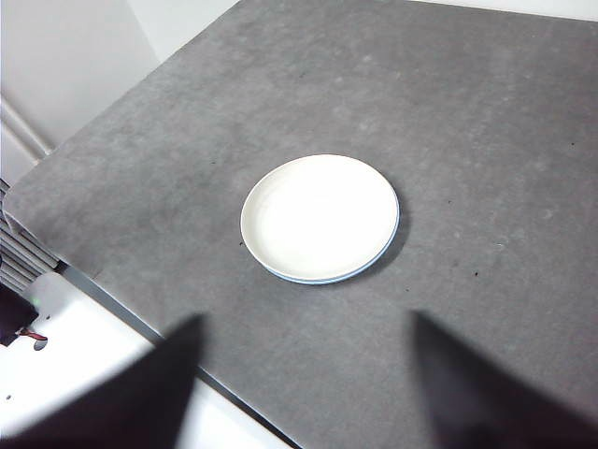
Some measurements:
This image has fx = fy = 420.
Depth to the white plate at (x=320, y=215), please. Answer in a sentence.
The white plate at (x=320, y=215) is at a depth of 558 mm.
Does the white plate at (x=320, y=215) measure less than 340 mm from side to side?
Yes.
